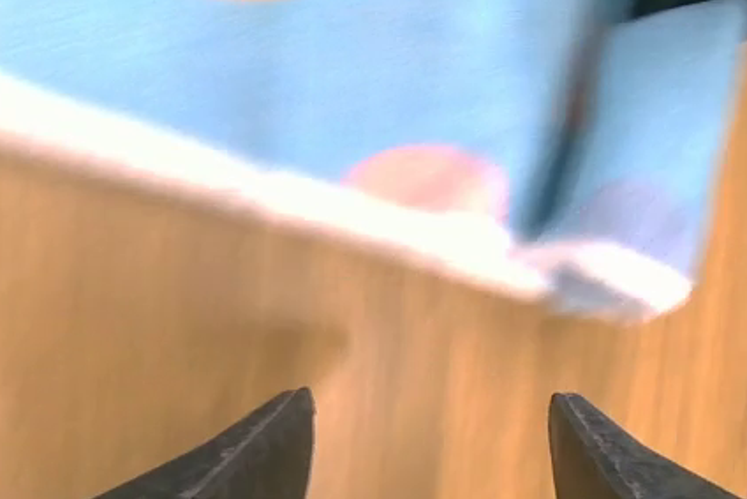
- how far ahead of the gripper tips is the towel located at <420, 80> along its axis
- ~3.9 in
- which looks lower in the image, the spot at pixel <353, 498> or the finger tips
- the spot at pixel <353, 498>
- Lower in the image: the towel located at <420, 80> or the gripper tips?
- the gripper tips
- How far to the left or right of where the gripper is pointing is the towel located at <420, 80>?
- left: 0.2 in
